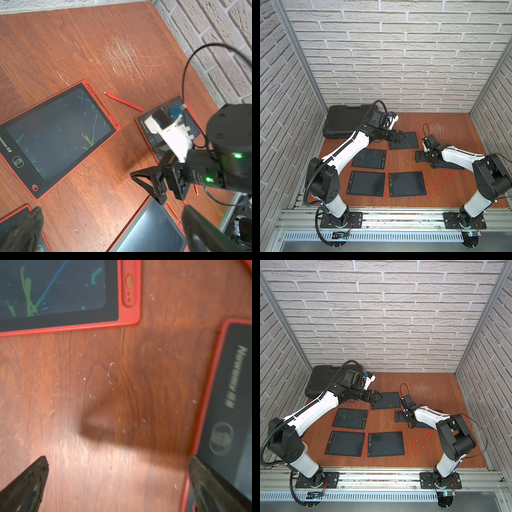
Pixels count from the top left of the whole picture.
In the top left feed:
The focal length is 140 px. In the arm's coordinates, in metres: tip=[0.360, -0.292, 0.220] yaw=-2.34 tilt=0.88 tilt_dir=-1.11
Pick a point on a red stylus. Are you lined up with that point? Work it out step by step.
Red stylus: at (123, 101)
Going straight down, the gripper lands at: (74, 193)
Offset right in the picture: about 0.102 m
Offset up in the picture: about 0.205 m
Picture right, in the arm's axes = (cos(yaw), sin(yaw)) = (cos(-2.34), sin(-2.34)) = (-0.696, -0.718)
Picture up, in the arm's axes = (-sin(yaw), cos(yaw)) = (0.718, -0.696)
Move = offset right * picture right + offset up * picture up = 0.102 * (-0.696, -0.718) + 0.205 * (0.718, -0.696) = (0.076, -0.216) m
Target = tip + move = (0.360, -0.292) + (0.076, -0.216) = (0.436, -0.508) m
Distance to move = sqrt(0.076^2 + (-0.216)^2) = 0.229 m
Lined up (within 0.02 m)? 0.229 >= 0.02, so no
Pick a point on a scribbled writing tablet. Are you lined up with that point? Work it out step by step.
Scribbled writing tablet: at (54, 135)
Going straight down, the gripper lands at: (74, 193)
Offset right in the picture: about -0.050 m
Offset up in the picture: about 0.102 m
Picture right, in the arm's axes = (cos(yaw), sin(yaw)) = (cos(-2.34), sin(-2.34)) = (-0.696, -0.718)
Picture up, in the arm's axes = (-sin(yaw), cos(yaw)) = (0.718, -0.696)
Move = offset right * picture right + offset up * picture up = -0.050 * (-0.696, -0.718) + 0.102 * (0.718, -0.696) = (0.108, -0.035) m
Target = tip + move = (0.360, -0.292) + (0.108, -0.035) = (0.468, -0.327) m
Distance to move = sqrt(0.108^2 + (-0.035)^2) = 0.114 m
Lined up (within 0.02 m)? 0.114 >= 0.02, so no
